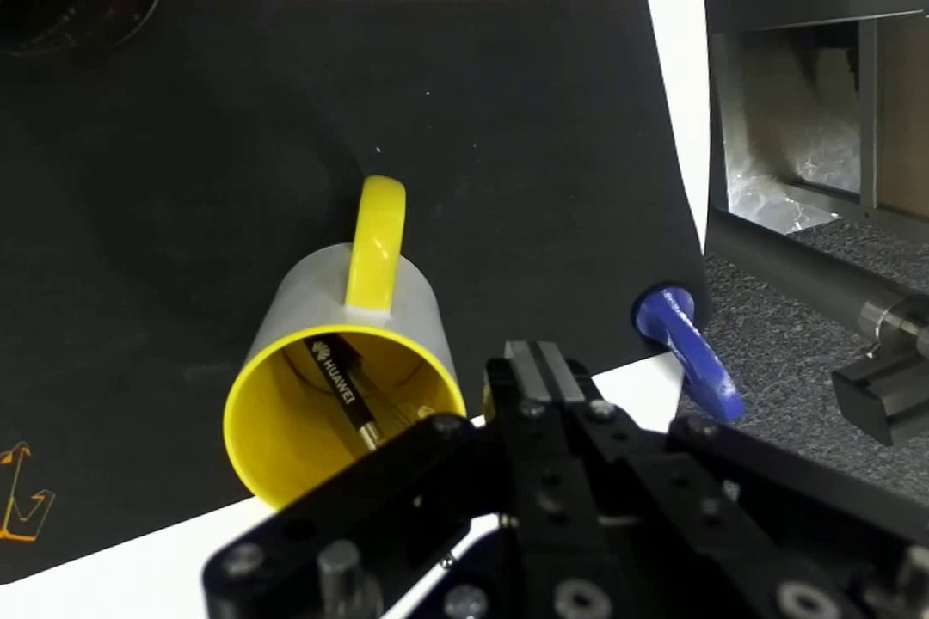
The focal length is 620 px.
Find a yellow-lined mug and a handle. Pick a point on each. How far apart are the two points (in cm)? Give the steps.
Yellow-lined mug: pixel (353, 293), depth ≈ 20.1 cm
Handle: pixel (380, 217), depth ≈ 20.4 cm
Offset across the image ≈ 2.6 cm
Depth offset = 20.4 − 20.1 = 0.3 cm
Straight-line distance = √(offset across the image² + depth offset²) = √(2.6² + 0.3²) = 2.6 cm
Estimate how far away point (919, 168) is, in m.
0.51
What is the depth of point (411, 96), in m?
0.27
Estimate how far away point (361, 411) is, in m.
0.24
